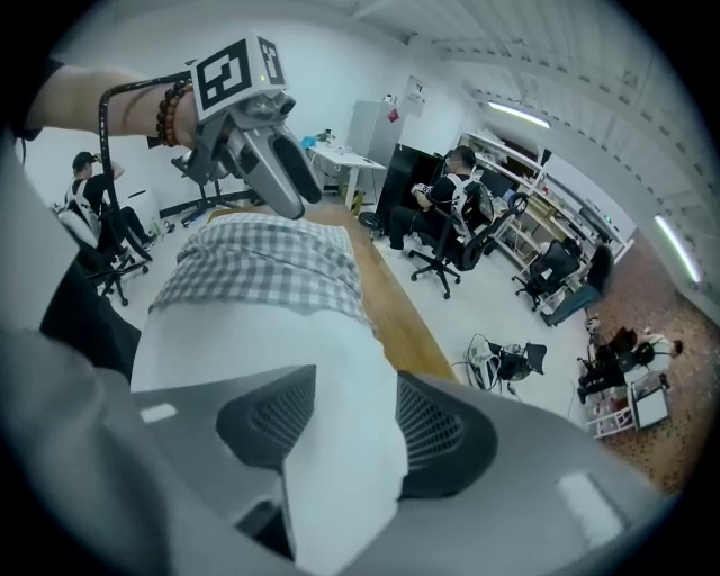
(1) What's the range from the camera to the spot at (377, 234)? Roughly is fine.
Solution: The scene depth at the spot at (377, 234) is 196 cm.
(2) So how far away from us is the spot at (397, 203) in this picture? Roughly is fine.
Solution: The spot at (397, 203) appears at a camera distance of 171 cm.
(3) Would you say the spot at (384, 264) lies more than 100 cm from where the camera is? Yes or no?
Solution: No
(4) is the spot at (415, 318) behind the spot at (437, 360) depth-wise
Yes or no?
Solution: Yes
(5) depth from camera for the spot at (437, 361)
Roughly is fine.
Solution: The spot at (437, 361) appears at a camera distance of 40 cm.
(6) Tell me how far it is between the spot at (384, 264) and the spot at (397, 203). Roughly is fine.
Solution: In the real scene, the spot at (384, 264) and the spot at (397, 203) are separated by 142 cm, point to point.
